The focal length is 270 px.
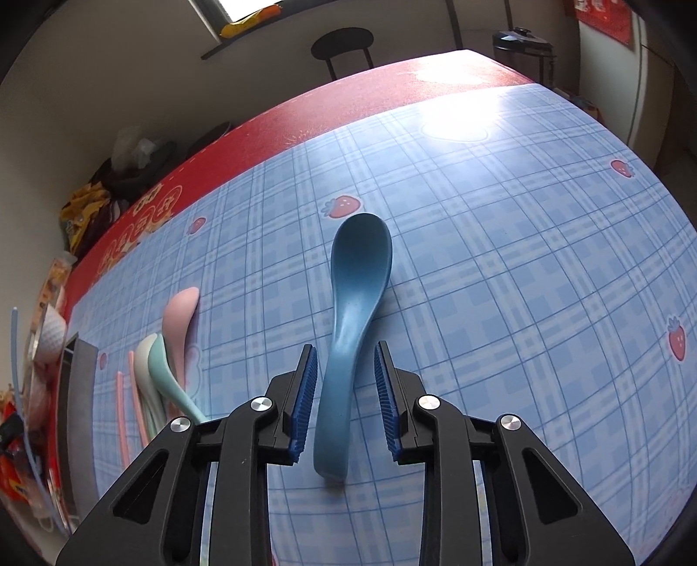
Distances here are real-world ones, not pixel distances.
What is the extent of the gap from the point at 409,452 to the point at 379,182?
0.614 feet

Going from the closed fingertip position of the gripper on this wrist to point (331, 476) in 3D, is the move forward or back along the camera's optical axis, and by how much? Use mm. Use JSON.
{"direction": "back", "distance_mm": 26}

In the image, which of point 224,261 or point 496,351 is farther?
point 224,261

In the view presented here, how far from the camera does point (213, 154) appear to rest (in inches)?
14.77

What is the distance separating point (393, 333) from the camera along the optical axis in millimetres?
140

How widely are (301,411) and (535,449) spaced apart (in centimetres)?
7.4

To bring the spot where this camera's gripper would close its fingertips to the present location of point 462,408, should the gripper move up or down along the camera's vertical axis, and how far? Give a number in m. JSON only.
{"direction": "down", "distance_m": 0.020}

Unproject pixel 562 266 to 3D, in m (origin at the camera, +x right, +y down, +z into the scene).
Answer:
(0.129, -0.013, 0.119)

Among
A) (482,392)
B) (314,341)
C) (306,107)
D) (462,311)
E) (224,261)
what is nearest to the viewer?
(482,392)

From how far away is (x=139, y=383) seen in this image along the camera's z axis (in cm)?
17.2

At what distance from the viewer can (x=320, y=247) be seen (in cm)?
18.6

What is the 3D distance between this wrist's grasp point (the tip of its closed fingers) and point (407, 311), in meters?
0.04

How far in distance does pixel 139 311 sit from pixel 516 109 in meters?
0.47

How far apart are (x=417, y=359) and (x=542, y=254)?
0.10 meters

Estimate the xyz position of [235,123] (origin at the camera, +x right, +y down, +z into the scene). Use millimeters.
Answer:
(-472, -722, 945)

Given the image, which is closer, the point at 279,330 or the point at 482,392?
the point at 482,392

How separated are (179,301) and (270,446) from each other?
0.18 meters

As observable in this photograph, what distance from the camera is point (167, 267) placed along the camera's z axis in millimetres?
254

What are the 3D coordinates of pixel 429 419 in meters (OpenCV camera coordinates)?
(0.026, 0.039, 0.072)

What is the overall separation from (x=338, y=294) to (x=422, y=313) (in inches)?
1.82

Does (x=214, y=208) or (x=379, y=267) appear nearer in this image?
(x=379, y=267)

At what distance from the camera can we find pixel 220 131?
2.844 feet

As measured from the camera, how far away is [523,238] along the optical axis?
0.448 ft

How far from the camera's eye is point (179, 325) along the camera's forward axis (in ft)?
0.60

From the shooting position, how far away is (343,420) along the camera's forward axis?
0.11 meters

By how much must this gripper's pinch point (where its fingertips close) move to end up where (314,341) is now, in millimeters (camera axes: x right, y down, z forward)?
(-18, -6, 25)

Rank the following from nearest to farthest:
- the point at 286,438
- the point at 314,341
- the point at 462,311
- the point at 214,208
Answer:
the point at 286,438
the point at 462,311
the point at 314,341
the point at 214,208
